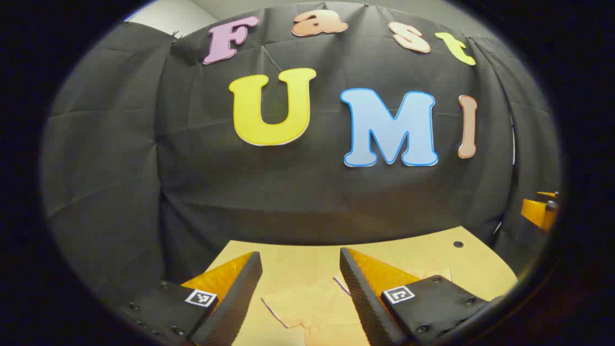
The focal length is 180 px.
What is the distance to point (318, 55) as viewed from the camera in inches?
23.09

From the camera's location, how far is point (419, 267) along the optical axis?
43.9 cm

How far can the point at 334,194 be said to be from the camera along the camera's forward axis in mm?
662

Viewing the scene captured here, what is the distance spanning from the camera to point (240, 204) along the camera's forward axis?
67.9 centimetres

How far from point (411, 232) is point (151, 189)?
1264mm

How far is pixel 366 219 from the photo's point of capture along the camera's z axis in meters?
0.670

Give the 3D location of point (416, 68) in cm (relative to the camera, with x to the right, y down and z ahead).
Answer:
(50.4, -53.4, 54.3)

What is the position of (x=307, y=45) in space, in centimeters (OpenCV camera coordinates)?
(0.7, -64.2, 58.2)

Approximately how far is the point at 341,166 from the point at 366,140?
0.146 meters

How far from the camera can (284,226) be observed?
68.3 cm

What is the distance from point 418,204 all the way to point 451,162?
270mm

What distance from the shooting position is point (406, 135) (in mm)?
596

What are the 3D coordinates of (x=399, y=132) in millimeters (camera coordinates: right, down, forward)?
(359, -175, 597)

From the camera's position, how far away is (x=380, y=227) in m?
0.672

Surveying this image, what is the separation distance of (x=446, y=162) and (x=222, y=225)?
1.057 m

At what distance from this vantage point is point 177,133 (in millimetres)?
642

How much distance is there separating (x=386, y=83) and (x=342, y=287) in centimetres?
84.3

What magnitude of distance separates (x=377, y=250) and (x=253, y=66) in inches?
40.44
